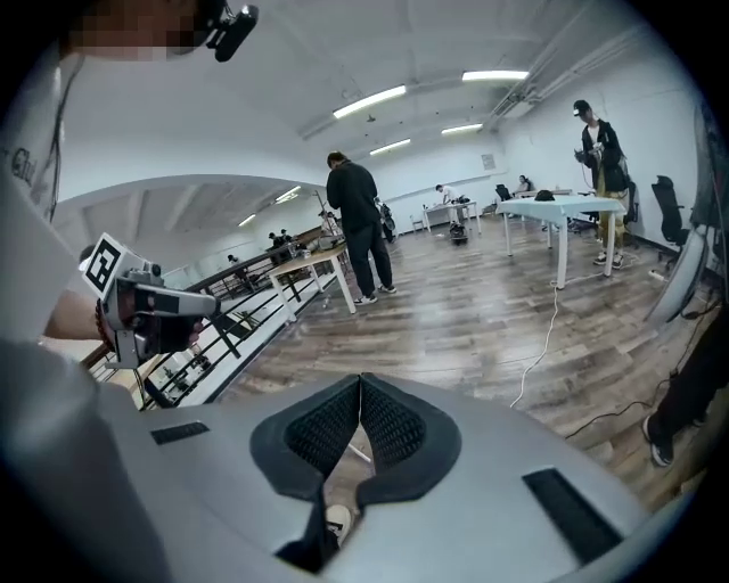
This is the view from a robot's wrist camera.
<question>For this image, determine the depth of pixel (262, 203).</question>
<answer>18.0 feet.</answer>
<question>quick check: pixel (270, 208) or pixel (365, 144) closer to cam?</question>
<answer>Pixel (365, 144).</answer>
<question>Which of pixel (228, 364) or pixel (255, 163) is the shorter distance from the camera?</question>
<answer>Pixel (228, 364).</answer>
<question>Give an estimate of the distance between pixel (270, 208) and pixel (485, 157).</question>
<answer>26.7 feet.</answer>
<question>Estimate the camera's range to pixel (485, 157).</question>
<answer>14.6 feet.</answer>
